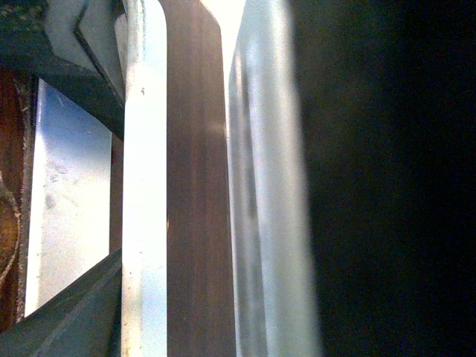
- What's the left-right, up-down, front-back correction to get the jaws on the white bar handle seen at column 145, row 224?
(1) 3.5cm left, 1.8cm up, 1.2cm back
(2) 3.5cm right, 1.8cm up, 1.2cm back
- 1
